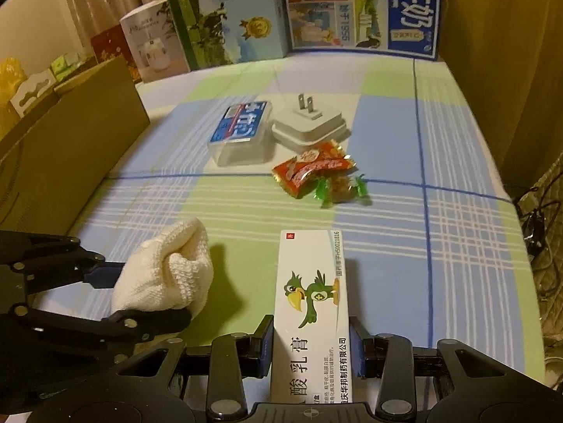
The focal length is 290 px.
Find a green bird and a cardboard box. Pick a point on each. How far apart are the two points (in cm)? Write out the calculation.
Green bird: at (316, 292), depth ~ 14.0 cm
Cardboard box: at (310, 371), depth ~ 11.7 cm
Gap across the image ~ 3.2 cm
Depth gap = 14.0 - 11.7 = 2.3 cm
Distance = sqrt(gap across the image**2 + depth gap**2) = sqrt(3.2**2 + 2.3**2) = 3.9 cm
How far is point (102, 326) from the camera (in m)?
0.111
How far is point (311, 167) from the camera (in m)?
0.248
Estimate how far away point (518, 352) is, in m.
0.154
